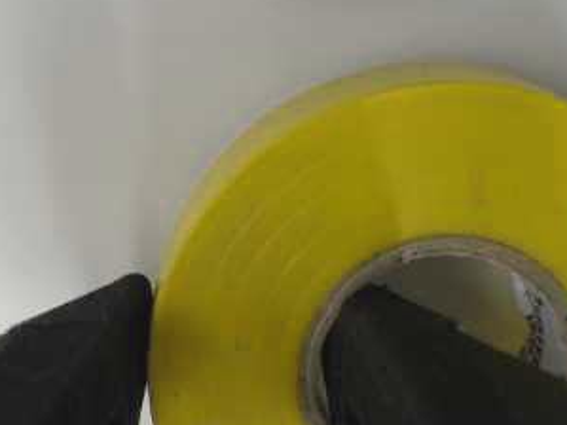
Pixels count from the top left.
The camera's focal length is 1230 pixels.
Please tell me the depth of pixel column 338, row 344 as seen from the camera.
[A] 3.4 inches
[B] 13.8 inches
[C] 8.7 inches
[D] 5.4 inches
[D] 5.4 inches
From the camera's point of view, which is nearer: pixel column 275, row 357 or pixel column 522, row 59?
[A] pixel column 275, row 357
[B] pixel column 522, row 59
[A] pixel column 275, row 357
Depth of pixel column 292, row 4 from the viewer?
[A] 9.9 inches
[B] 6.5 inches
[B] 6.5 inches
I want the one farther from the camera, pixel column 414, row 200 or pixel column 78, row 224.
[A] pixel column 414, row 200
[B] pixel column 78, row 224
[B] pixel column 78, row 224
In this picture, how far from the camera is pixel column 543, row 332?
[A] 3.3 inches
[B] 6.1 inches
[C] 1.8 inches
[B] 6.1 inches
